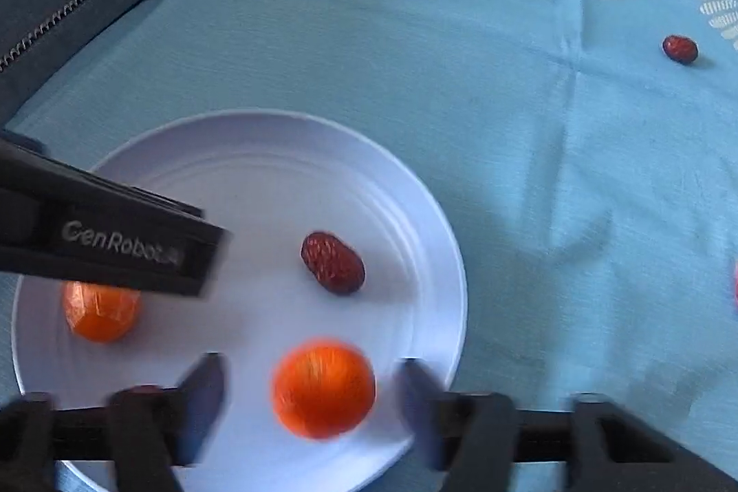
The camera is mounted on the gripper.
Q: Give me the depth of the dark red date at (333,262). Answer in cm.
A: ~21.9 cm
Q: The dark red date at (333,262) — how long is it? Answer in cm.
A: ~3.2 cm
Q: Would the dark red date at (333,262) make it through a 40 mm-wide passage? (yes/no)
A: yes
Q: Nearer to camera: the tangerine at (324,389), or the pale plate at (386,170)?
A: the tangerine
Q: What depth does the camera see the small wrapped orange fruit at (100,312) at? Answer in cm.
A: ~20.1 cm
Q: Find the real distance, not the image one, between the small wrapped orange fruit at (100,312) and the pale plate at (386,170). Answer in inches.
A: ~5.6 in
